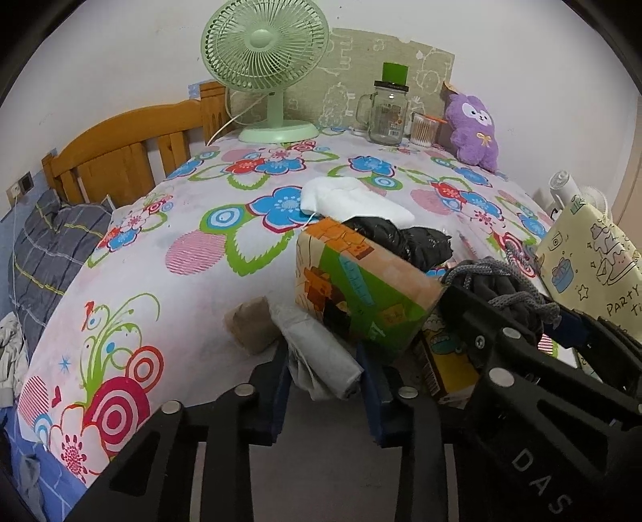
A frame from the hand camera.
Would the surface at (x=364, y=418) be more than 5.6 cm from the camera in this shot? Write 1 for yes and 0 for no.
1
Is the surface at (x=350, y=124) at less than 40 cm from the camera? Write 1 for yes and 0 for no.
0
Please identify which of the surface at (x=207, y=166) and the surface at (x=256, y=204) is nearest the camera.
The surface at (x=256, y=204)
